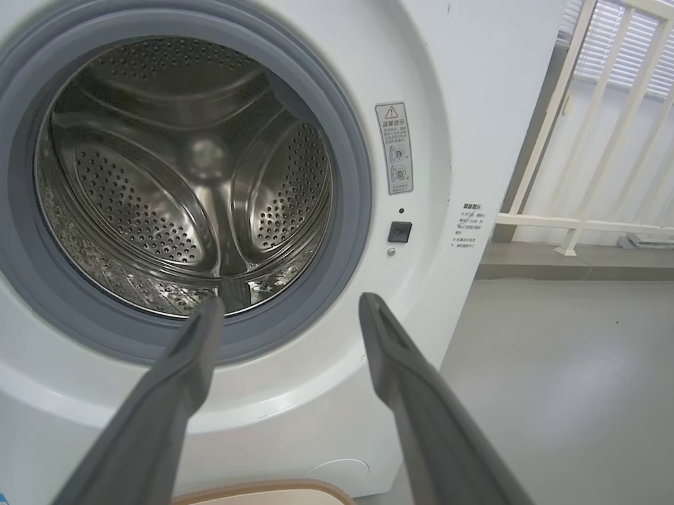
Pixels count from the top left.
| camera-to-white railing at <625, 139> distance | 1366 millimetres |
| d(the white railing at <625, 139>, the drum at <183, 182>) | 1598 millimetres |
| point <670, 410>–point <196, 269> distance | 1119 millimetres |
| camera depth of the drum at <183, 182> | 570 millimetres |
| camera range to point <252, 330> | 360 millimetres |
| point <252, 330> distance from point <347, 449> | 218 millimetres |
